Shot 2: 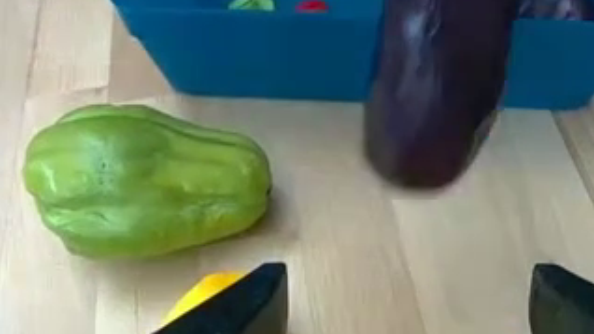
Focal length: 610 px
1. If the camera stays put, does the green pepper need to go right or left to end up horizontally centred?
right
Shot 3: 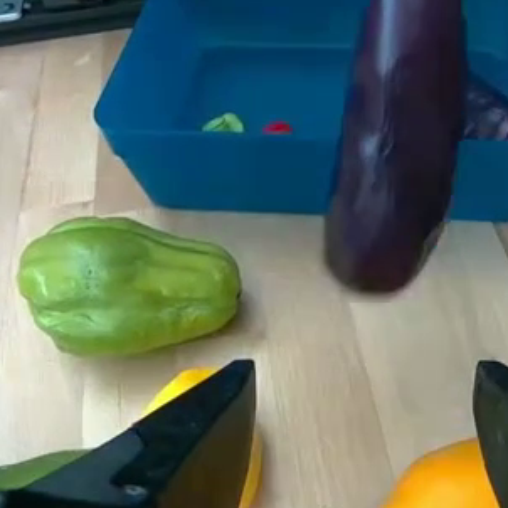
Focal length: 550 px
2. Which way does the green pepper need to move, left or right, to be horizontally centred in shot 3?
right
